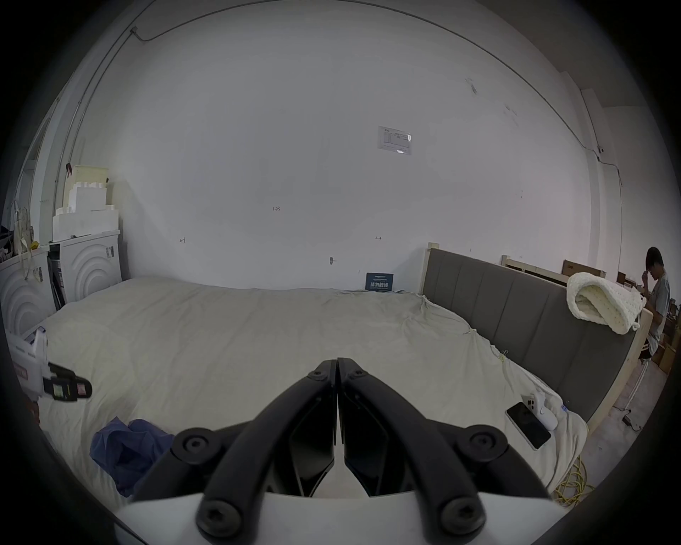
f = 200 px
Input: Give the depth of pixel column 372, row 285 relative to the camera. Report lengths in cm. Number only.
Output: 125.7
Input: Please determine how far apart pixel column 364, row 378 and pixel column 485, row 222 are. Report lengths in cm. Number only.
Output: 165.5
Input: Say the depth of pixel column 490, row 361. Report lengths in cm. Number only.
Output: 49.7
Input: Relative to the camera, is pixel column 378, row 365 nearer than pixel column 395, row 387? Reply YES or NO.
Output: NO.
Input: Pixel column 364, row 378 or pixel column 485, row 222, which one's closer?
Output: pixel column 364, row 378
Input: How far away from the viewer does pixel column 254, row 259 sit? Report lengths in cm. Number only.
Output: 112.7
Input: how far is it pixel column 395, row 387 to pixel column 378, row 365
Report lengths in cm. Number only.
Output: 9.4
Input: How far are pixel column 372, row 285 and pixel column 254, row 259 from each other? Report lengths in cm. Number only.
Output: 73.7
